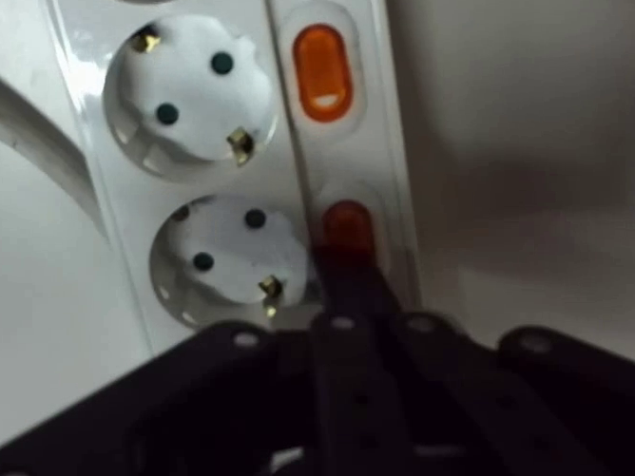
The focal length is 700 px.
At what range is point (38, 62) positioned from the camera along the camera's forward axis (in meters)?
0.185

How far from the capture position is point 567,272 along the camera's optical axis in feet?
0.739

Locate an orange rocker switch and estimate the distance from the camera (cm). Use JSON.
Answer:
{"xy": [347, 222], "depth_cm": 17.0}

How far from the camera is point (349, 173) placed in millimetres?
169

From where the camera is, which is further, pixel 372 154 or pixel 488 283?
pixel 488 283

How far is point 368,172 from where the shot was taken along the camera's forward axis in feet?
0.555

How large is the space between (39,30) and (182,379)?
0.122m

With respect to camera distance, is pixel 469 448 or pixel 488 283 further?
pixel 488 283

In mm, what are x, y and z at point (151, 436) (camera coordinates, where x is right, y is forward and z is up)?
(-23, 96, -28)

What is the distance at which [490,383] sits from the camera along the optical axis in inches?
4.23

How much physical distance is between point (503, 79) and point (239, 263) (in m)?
0.089

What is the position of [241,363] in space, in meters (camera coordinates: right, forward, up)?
(-0.012, 0.114, -0.020)

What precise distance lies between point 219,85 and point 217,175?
21 millimetres

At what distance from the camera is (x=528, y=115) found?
205 millimetres

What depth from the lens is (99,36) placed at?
0.485 feet

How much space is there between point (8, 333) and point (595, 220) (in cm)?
18.5

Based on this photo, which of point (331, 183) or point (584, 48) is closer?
point (331, 183)

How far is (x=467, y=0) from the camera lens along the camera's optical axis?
190 mm
